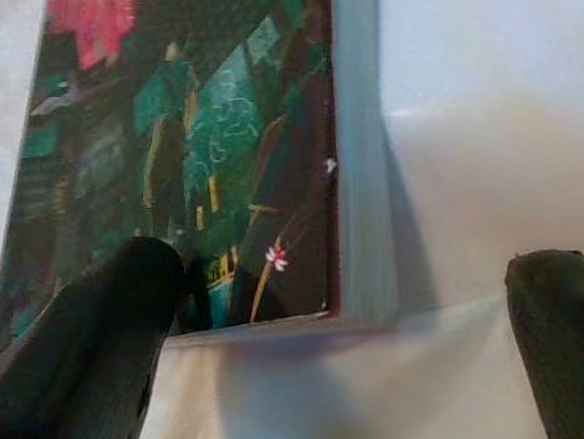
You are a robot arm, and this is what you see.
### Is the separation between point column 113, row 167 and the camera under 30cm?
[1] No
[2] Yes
[2] Yes

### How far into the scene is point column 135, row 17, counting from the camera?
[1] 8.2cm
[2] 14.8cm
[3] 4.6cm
[2] 14.8cm

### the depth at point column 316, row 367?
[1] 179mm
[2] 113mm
[2] 113mm

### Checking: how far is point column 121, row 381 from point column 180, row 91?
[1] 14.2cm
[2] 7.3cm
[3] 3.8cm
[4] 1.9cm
[2] 7.3cm

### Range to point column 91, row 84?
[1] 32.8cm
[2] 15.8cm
[2] 15.8cm

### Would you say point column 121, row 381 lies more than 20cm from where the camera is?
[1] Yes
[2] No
[2] No

